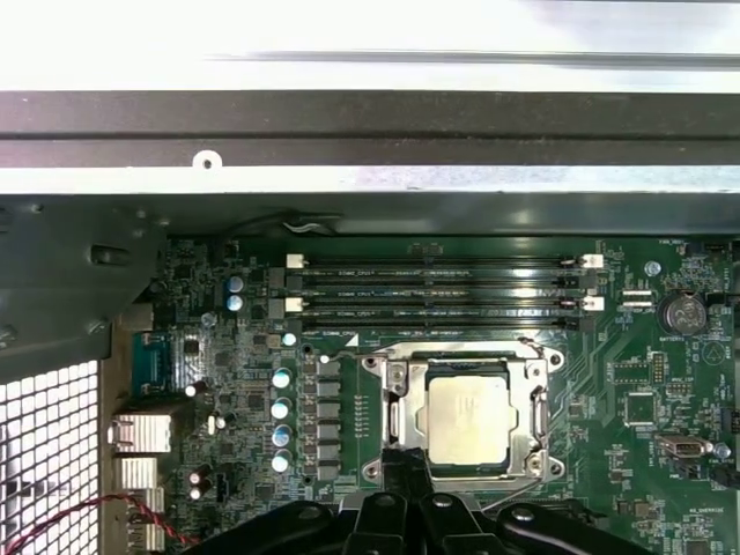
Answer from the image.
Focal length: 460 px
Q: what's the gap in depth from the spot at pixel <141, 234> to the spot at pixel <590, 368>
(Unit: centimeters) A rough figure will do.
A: 6
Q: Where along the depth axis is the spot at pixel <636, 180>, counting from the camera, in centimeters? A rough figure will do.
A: 9
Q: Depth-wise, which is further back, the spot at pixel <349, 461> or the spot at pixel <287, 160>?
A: spot at pixel <349, 461>
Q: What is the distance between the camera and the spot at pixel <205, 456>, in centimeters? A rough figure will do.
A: 23
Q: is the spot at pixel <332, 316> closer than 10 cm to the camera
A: no
